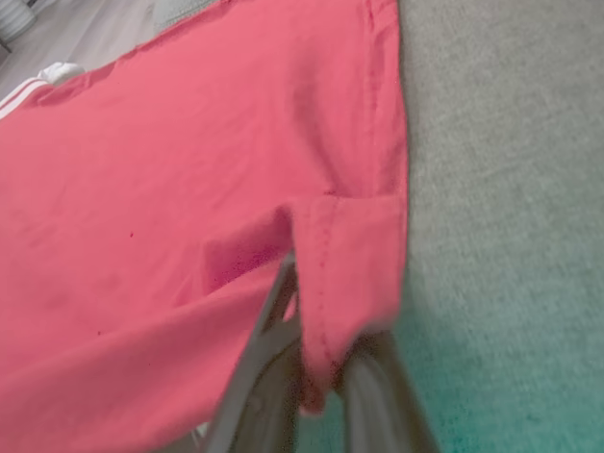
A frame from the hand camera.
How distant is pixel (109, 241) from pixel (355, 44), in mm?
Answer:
135 mm
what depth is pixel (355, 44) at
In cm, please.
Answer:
20.4 cm
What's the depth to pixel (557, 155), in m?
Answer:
0.135 m
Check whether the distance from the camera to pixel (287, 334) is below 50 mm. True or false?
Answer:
false
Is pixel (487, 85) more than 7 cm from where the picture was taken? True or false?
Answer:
true
